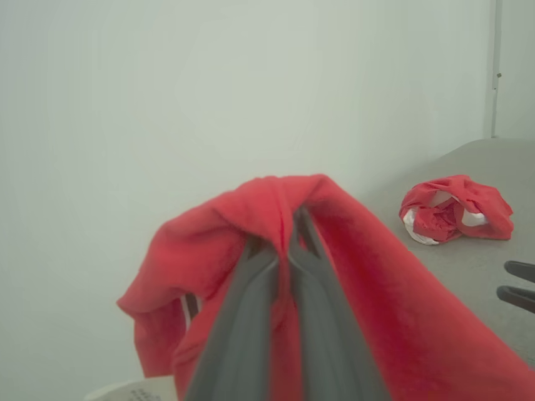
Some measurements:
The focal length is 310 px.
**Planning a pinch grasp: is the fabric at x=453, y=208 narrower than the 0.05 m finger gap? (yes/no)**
no

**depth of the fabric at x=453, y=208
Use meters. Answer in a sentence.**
Relative to the camera, the fabric at x=453, y=208 sits at a depth of 0.53 m.

